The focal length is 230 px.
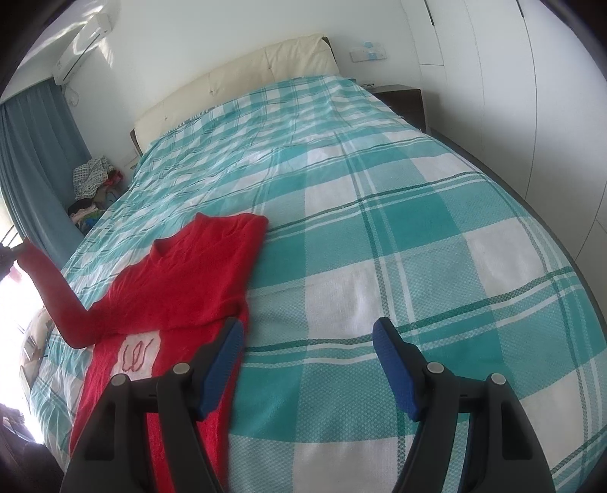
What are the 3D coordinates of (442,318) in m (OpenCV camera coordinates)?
(0.113, 0.048, 0.168)

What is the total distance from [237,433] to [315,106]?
1.17m

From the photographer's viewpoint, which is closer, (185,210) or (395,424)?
(395,424)

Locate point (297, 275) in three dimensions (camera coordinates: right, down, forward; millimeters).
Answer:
(-10, 16, 257)

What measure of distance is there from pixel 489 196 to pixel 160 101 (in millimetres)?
2031

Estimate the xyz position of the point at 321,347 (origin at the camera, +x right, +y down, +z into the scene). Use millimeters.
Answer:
(13, 77, 197)

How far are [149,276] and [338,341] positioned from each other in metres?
0.37

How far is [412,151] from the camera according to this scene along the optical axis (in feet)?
1.09

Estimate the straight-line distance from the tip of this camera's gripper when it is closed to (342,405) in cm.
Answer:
8.0

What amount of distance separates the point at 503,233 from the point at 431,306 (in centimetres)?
11.6

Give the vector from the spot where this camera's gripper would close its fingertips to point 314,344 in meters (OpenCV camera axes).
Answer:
(0.006, 0.039, 0.072)

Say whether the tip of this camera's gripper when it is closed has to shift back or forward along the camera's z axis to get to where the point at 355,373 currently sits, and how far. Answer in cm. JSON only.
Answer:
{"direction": "forward", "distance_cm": 4.0}

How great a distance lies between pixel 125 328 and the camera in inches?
11.20

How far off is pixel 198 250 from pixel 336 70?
1492mm

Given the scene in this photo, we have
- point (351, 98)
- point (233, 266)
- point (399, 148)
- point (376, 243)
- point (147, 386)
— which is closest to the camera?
point (147, 386)

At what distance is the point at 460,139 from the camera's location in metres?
1.12

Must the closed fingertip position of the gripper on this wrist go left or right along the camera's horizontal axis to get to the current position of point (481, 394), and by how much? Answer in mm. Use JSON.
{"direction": "right", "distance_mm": 63}

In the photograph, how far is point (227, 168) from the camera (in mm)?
652

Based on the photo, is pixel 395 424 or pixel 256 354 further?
pixel 256 354

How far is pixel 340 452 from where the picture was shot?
0.403ft

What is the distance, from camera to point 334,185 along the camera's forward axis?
33.8 cm

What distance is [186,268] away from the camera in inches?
12.62

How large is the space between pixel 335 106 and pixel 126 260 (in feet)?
3.02

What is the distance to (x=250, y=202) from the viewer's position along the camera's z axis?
0.41m

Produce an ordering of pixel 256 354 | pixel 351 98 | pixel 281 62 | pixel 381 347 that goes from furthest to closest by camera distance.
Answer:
pixel 281 62 > pixel 351 98 > pixel 256 354 > pixel 381 347

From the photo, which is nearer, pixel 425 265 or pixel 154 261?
pixel 425 265

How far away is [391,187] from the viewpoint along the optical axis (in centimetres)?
28.1
